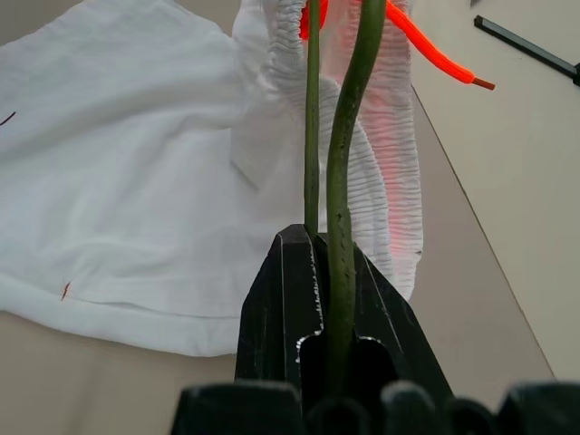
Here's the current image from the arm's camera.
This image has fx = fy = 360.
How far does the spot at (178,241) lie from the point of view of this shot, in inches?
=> Approximately 10 inches
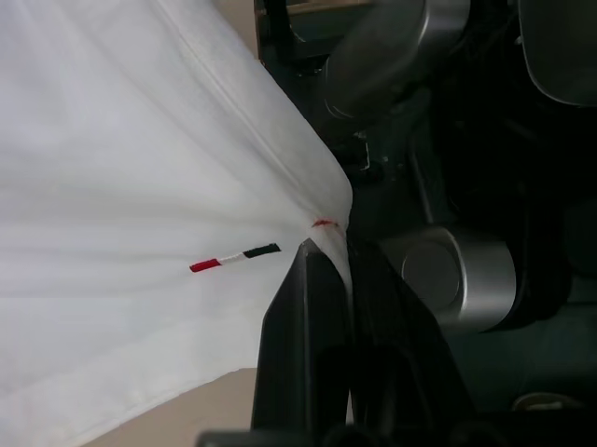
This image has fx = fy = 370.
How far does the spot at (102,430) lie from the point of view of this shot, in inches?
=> Approximately 6 inches
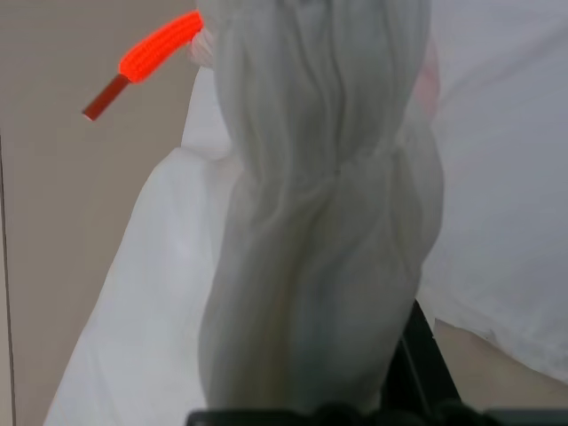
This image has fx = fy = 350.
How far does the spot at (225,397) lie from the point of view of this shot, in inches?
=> Approximately 3 inches
